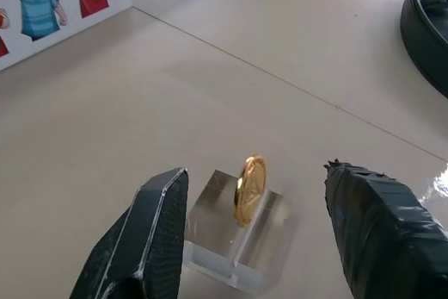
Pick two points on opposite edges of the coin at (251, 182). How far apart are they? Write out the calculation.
True size ≈ 2.7 cm
Edge pixels: (241, 226), (258, 154)
Apparent size = √((258 - 241)² + (226 - 154)²) = 74 px
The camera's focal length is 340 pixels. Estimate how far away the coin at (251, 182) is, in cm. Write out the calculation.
Depth = focal length · true size / apparent size = 340 · 2.7 / 74 = 12.4 cm
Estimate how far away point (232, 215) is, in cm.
13.0
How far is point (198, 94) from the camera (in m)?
0.181
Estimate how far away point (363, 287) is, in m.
0.075
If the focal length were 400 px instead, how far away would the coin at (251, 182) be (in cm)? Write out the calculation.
Depth = focal length · true size / apparent size = 400 · 2.7 / 74 = 14.6 cm
